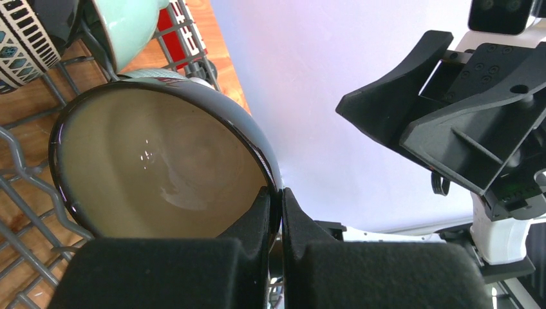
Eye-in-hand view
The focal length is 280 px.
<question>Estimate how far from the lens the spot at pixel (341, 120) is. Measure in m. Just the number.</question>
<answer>0.677</answer>
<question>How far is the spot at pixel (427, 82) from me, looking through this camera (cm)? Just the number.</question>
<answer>22.8</answer>
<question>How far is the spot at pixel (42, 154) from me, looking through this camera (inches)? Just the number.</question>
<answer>7.5</answer>
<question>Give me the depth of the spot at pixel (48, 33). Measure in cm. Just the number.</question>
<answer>12.6</answer>
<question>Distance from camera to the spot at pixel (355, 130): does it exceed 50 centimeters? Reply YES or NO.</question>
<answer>YES</answer>
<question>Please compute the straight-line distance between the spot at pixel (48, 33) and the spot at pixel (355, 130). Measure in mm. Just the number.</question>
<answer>632</answer>
